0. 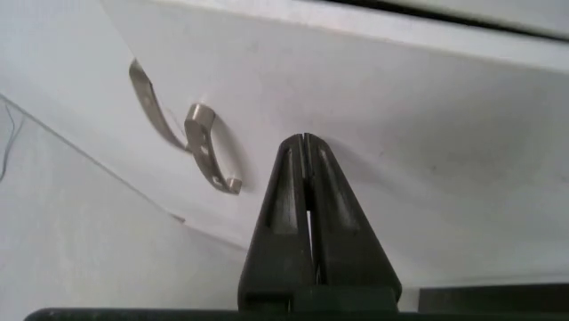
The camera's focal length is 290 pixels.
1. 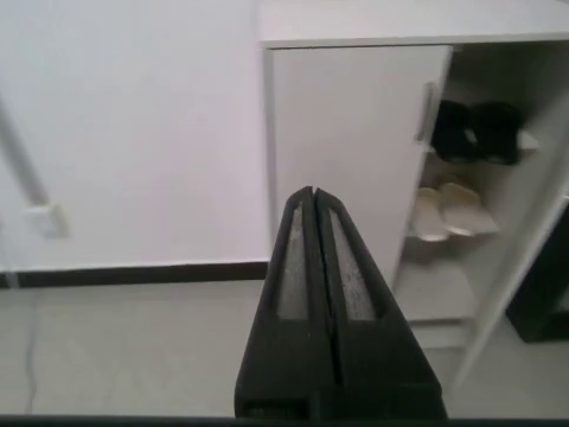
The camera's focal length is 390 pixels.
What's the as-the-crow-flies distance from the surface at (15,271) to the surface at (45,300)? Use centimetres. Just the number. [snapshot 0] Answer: 13.5
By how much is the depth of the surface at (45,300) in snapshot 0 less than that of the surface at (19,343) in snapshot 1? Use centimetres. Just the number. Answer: 20.1
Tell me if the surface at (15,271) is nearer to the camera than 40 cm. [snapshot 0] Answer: no
